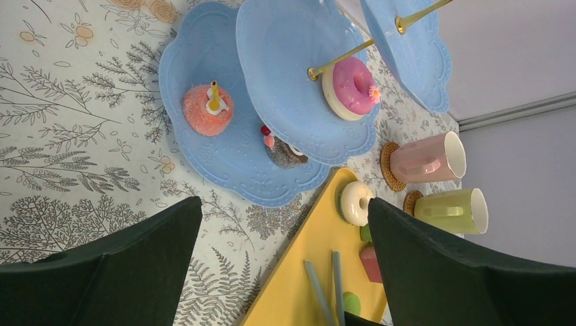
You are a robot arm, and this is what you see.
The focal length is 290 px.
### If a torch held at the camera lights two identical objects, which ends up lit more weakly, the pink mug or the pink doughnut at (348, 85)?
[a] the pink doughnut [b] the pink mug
[b] the pink mug

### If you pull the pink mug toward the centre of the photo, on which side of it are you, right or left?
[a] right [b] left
[b] left

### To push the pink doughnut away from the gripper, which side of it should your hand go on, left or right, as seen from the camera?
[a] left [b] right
[a] left

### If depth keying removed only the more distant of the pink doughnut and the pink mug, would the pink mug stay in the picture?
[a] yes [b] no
[b] no

